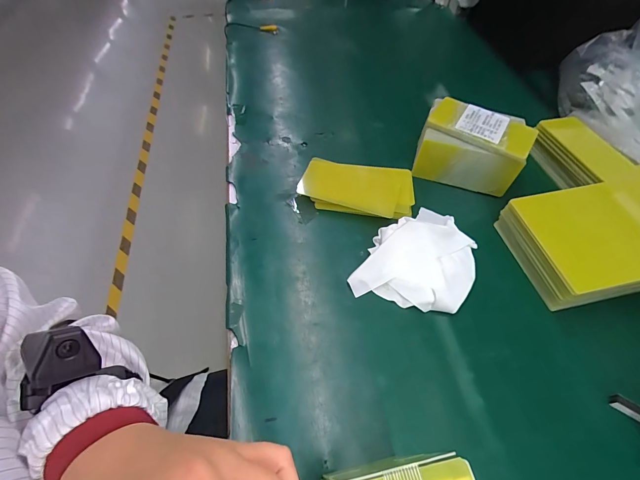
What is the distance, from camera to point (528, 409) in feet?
1.043

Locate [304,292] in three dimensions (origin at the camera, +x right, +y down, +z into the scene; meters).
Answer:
(-0.018, 0.062, 0.376)

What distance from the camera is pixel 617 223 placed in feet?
1.271

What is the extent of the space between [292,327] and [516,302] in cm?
26.8

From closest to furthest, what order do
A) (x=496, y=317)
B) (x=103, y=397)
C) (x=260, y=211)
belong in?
(x=103, y=397)
(x=496, y=317)
(x=260, y=211)

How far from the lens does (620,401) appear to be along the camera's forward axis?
318mm

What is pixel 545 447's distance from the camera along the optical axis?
0.300 meters

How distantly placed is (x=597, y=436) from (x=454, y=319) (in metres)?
0.159

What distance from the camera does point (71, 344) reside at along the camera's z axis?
0.193 meters

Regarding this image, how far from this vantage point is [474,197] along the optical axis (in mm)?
477

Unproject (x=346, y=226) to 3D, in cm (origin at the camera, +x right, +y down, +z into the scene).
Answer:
(3.7, -1.8, 43.4)

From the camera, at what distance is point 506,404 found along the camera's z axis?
0.320 metres

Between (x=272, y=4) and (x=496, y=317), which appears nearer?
(x=496, y=317)

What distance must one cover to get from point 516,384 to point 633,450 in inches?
4.14

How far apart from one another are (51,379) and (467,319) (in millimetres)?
371

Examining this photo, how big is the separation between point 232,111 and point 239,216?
230mm

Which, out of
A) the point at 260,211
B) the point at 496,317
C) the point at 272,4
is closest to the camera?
the point at 496,317

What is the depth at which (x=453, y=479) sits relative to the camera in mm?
165

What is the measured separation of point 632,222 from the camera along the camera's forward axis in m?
0.387

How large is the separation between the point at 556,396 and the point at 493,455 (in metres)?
0.095

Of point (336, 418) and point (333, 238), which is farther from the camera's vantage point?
point (333, 238)

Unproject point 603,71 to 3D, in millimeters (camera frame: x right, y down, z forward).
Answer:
(530, -315, 597)
